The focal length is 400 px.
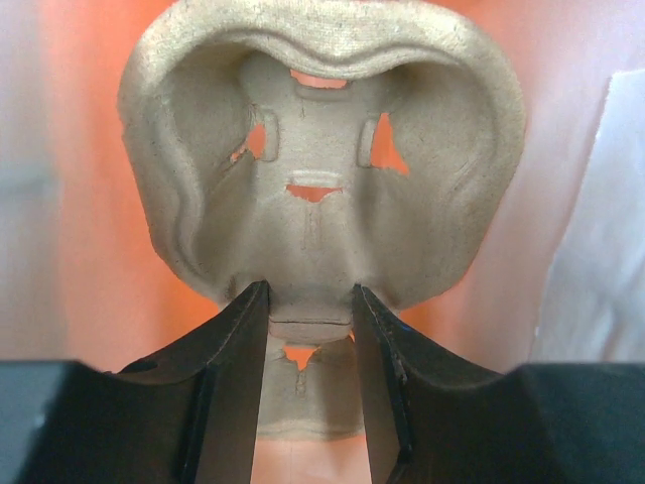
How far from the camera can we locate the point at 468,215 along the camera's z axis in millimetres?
117

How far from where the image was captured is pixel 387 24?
8.3cm

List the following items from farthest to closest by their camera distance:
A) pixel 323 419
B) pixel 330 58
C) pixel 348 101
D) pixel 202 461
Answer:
pixel 323 419
pixel 348 101
pixel 330 58
pixel 202 461

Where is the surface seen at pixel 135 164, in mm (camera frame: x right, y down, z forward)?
(-47, -21, 104)

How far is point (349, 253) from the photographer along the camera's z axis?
149 mm

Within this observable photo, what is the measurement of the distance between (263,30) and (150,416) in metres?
0.077

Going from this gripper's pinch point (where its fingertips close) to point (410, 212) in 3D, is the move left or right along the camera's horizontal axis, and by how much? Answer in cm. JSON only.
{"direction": "right", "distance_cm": 3.4}

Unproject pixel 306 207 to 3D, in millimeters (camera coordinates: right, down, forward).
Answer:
(-3, -15, 153)

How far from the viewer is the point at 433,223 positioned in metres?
0.125

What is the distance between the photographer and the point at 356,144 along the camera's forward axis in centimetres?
14.1

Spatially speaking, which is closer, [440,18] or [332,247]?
[440,18]

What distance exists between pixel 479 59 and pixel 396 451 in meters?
0.083

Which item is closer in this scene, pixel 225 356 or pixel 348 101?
pixel 225 356

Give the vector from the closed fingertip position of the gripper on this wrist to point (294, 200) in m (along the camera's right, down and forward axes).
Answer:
(-0.006, -0.036, 0.004)

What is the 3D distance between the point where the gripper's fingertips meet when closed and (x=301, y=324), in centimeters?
1.3

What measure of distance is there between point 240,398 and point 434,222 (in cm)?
7.7

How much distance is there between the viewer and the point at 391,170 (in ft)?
0.460

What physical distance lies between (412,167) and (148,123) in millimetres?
79

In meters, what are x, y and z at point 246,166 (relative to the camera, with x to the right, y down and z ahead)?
(-0.024, -0.028, 0.141)

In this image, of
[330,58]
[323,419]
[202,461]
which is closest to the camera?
[202,461]

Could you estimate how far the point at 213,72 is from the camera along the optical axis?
105 millimetres

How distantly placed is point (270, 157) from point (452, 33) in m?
0.076

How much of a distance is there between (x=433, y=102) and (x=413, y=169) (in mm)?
23

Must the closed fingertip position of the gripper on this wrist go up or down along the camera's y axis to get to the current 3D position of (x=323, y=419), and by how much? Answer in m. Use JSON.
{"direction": "down", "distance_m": 0.065}

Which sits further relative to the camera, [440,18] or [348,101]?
[348,101]

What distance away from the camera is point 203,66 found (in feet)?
0.321

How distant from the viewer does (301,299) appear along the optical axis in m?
0.146
